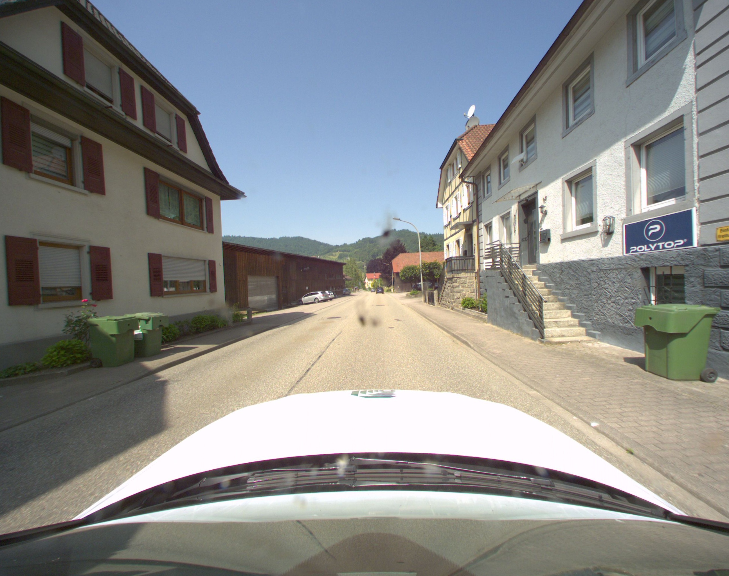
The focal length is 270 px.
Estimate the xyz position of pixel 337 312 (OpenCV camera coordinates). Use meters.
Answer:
(-2.14, 1.71, 18.21)

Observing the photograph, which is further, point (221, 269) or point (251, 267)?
point (251, 267)

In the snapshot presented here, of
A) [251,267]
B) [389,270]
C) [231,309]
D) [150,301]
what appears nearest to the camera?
[150,301]

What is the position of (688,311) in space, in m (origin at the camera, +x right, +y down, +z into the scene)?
(4.50, 0.34, 3.85)

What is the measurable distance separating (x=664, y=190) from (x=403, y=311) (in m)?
13.1

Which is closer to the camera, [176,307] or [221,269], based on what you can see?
[176,307]

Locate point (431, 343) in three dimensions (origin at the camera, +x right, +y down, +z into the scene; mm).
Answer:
(1688, 1529, 7417)

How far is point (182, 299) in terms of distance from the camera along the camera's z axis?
11.0 m

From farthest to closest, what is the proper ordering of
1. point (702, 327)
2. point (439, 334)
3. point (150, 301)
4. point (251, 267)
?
point (251, 267) > point (150, 301) > point (439, 334) > point (702, 327)

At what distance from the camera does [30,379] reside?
518cm

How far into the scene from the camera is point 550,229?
7.98 meters

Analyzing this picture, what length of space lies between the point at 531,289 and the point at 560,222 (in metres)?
1.98

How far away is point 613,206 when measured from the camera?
5841mm

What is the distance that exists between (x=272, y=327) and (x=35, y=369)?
7.13 metres

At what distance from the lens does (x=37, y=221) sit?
6.44m

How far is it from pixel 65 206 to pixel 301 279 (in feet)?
113

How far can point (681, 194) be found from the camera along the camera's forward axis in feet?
14.8

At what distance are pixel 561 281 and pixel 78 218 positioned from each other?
43.3 ft

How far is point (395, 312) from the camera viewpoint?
660 inches

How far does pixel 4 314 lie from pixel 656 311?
12115 millimetres

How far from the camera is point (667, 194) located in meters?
5.08

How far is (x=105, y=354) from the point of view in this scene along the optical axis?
588cm

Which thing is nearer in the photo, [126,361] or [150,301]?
[126,361]
